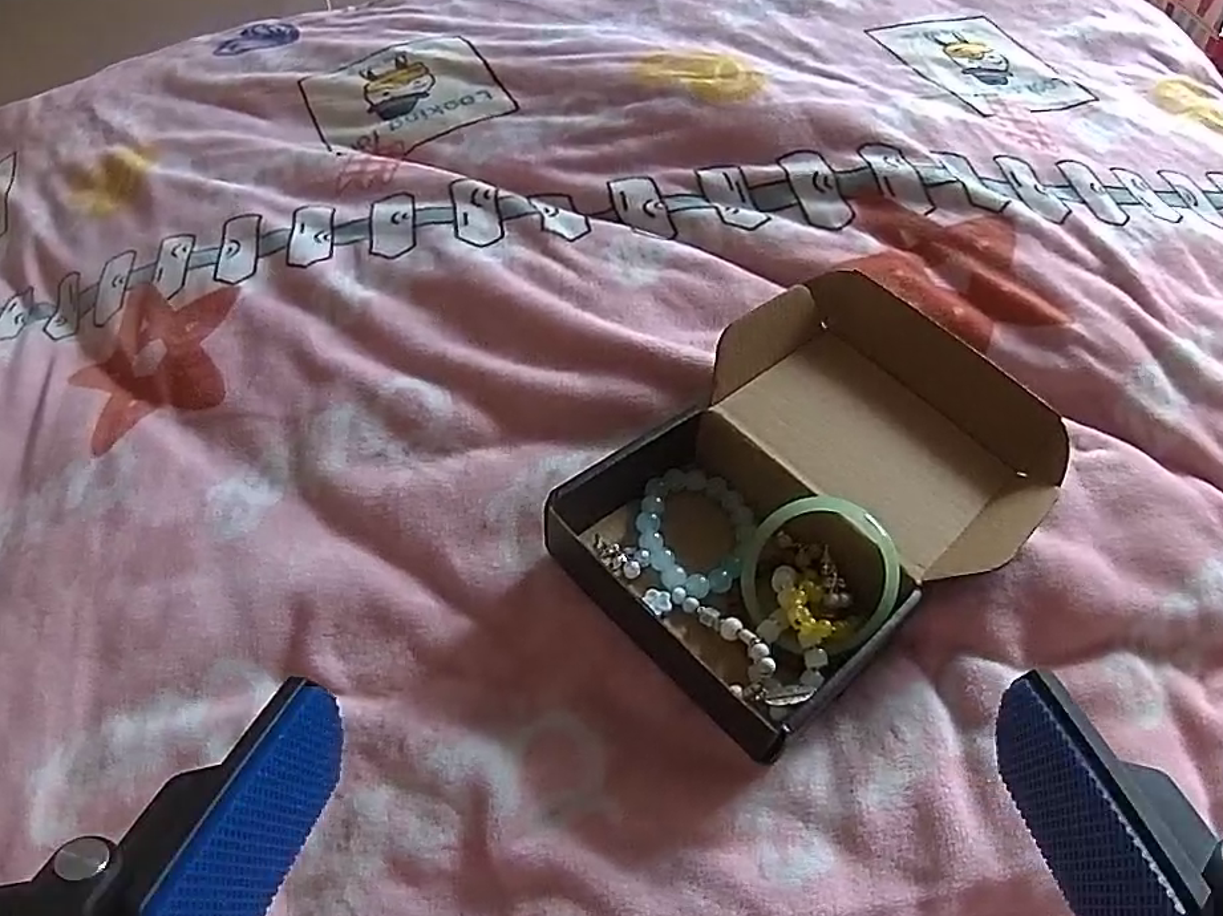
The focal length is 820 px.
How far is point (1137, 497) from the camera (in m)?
0.401
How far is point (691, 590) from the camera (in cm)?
38.0
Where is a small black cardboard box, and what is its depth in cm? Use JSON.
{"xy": [842, 390], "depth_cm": 43.0}
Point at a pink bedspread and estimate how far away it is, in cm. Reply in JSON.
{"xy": [215, 373], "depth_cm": 46.2}
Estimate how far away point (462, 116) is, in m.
0.629
